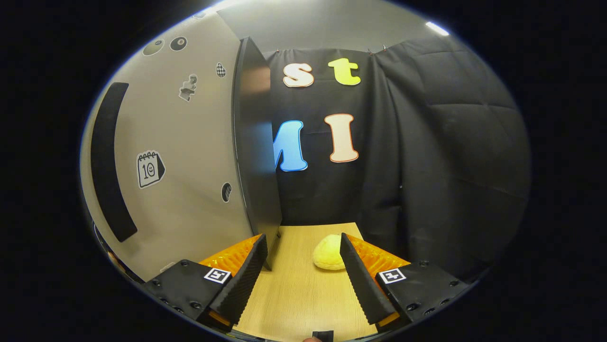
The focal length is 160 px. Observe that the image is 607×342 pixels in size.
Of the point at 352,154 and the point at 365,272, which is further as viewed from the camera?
the point at 352,154

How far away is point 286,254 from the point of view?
58.1 cm

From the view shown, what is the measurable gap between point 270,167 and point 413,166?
711 millimetres

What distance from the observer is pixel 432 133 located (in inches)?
20.64

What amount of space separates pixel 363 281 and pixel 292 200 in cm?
80.2

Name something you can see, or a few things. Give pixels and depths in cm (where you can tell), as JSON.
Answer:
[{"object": "worktop", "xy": [298, 294]}, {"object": "sticker-covered cabinet door", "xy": [180, 156], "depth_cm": 16.6}]

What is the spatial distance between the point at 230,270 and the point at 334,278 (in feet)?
1.70

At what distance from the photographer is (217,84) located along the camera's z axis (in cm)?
23.1

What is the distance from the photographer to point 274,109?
787 mm

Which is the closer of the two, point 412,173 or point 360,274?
point 360,274

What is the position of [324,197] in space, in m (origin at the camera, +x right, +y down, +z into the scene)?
(0.115, 0.150, 0.860)

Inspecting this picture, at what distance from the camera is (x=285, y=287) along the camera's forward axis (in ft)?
1.27

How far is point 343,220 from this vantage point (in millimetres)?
890

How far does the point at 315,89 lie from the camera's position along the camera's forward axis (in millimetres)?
780

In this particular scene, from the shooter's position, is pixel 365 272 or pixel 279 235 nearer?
pixel 365 272

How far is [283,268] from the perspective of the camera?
491 mm

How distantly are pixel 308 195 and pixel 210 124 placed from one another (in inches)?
27.50

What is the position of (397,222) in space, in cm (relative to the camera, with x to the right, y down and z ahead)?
(56.1, 32.6, 75.6)
